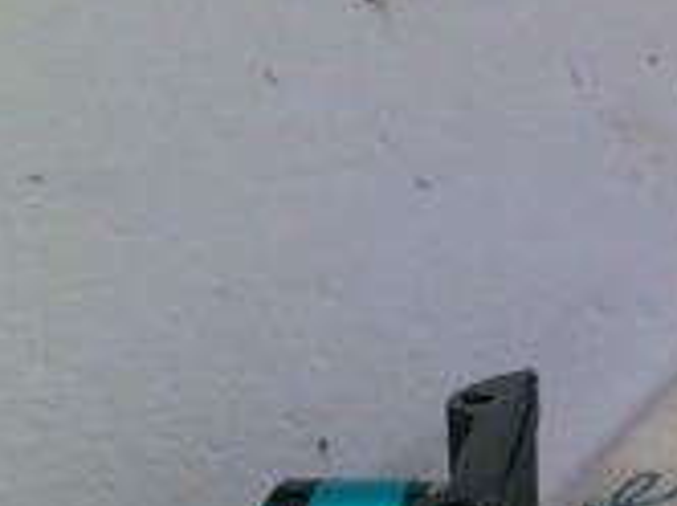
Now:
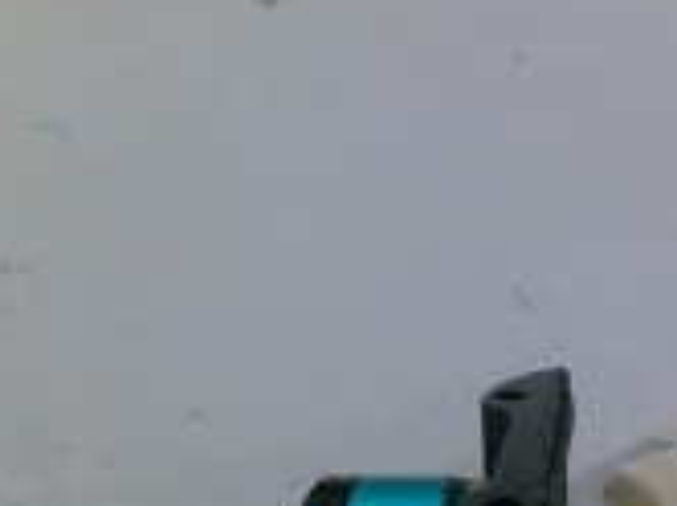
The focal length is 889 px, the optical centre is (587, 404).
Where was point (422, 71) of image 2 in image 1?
out of view
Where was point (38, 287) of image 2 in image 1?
out of view
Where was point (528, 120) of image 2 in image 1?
out of view
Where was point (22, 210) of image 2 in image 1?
out of view
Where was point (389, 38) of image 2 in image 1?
out of view
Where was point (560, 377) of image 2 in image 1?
on the gripper
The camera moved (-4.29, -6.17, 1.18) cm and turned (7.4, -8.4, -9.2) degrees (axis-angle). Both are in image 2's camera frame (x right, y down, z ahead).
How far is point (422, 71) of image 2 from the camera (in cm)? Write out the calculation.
In image 1: out of view, so can't triangulate
Depth by eye ≈ 19.6 cm
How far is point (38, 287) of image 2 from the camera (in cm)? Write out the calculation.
In image 1: out of view, so can't triangulate
Depth by eye ≈ 15.0 cm
